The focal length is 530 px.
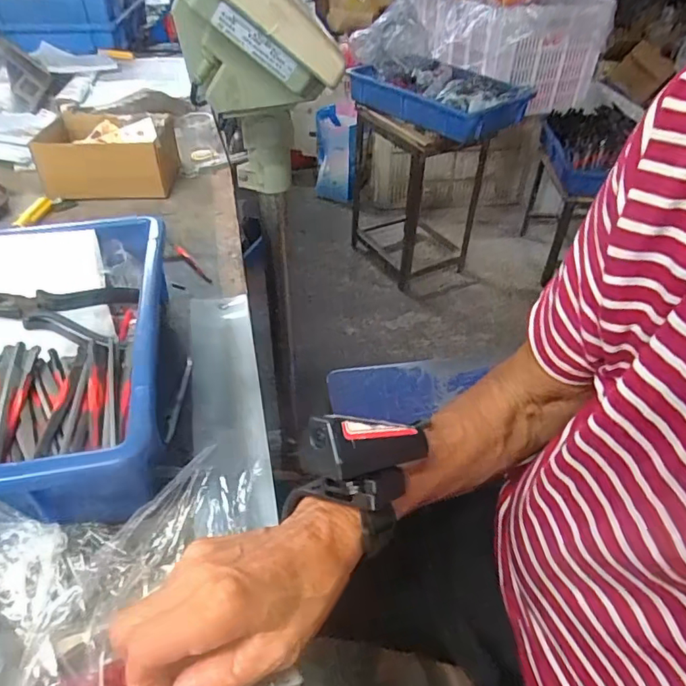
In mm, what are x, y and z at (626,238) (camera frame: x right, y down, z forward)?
(134, -50, 250)

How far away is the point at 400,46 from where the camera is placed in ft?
4.793

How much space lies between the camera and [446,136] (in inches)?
49.95

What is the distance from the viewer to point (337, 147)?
6.162ft

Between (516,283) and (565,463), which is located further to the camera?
(516,283)

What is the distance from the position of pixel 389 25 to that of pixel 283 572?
4.893ft

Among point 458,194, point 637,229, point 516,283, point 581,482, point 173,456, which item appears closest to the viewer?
point 637,229

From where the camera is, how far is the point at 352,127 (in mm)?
1796

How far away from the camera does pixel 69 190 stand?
645 mm

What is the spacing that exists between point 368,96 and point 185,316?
1134 mm

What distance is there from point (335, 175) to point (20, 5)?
109.5cm

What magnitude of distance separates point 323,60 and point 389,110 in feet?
3.265

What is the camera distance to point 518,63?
148.8 centimetres

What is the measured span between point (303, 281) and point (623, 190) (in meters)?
1.387

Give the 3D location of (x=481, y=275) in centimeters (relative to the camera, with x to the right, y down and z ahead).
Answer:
(42.8, -20.8, 163.9)

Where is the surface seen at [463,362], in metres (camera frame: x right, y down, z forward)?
(0.273, 0.044, 1.200)

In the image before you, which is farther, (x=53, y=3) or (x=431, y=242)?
(x=431, y=242)

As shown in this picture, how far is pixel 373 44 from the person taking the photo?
140.8 centimetres

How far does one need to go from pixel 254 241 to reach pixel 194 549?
138.7cm

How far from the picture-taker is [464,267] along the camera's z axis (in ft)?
5.383

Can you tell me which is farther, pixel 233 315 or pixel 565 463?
pixel 233 315

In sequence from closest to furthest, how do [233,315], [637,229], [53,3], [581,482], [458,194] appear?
[637,229] → [581,482] → [233,315] → [53,3] → [458,194]

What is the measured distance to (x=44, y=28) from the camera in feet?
3.584
